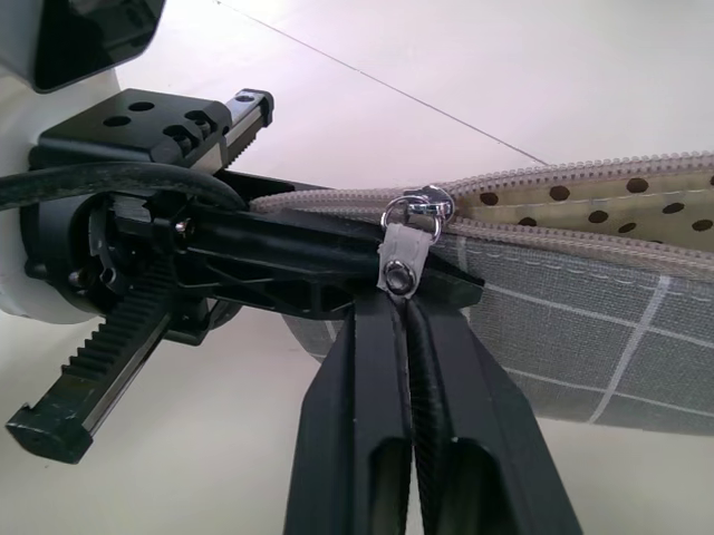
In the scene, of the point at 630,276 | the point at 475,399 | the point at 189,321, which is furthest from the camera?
the point at 189,321

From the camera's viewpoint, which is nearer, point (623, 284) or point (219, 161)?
point (623, 284)

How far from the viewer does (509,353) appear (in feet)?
0.370

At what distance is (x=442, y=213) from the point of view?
0.094 m

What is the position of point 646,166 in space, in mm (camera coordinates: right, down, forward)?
(59, -20, 86)

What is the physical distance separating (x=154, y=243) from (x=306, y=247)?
39 millimetres

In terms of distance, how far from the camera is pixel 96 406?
0.095 m

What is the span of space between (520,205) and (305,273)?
0.161ft

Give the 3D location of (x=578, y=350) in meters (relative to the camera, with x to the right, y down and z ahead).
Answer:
(0.055, 0.020, 0.105)

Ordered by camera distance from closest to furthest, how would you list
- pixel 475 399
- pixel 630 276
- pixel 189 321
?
pixel 475 399
pixel 630 276
pixel 189 321

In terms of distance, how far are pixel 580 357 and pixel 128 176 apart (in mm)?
111

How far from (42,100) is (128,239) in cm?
3.8

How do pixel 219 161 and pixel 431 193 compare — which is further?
pixel 219 161

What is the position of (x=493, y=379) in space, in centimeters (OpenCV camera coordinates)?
(2.2, 1.7, 6.7)

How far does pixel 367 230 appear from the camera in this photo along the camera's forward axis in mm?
100

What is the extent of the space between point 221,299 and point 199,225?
0.021 m

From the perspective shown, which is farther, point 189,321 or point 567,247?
point 189,321

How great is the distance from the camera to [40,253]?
4.20 inches

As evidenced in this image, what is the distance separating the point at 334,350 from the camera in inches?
2.82

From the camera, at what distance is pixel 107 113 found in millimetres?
114

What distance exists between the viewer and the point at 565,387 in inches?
4.58

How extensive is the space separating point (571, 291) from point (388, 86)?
302mm

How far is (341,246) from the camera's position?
0.098m
